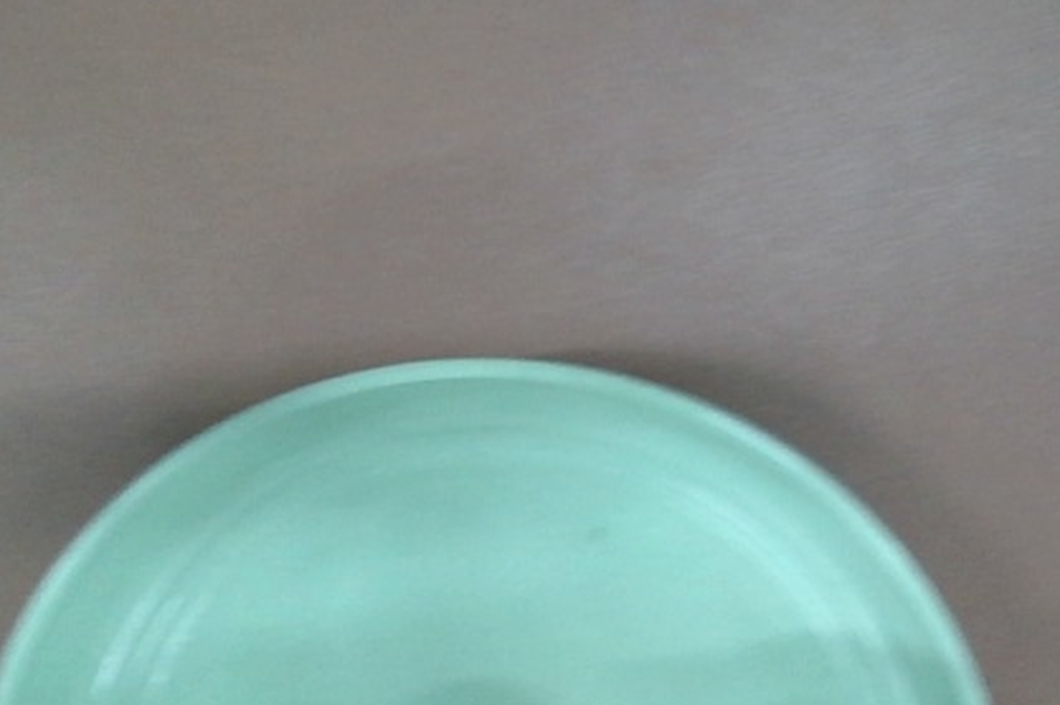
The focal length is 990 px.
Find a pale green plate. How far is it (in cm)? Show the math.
Position in the image: (412, 576)
Edge pixels: (2, 665), (962, 645)
Span in the image = √((962 − 2)² + (665 − 645)²) = 960 px
Actual span ≈ 17.8 cm
Distance = focal length × actual span / span in the image = 990 × 17.8 / 960 = 18.4 cm
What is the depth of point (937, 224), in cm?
19.4
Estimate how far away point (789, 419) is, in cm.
20.1
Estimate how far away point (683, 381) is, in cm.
19.9
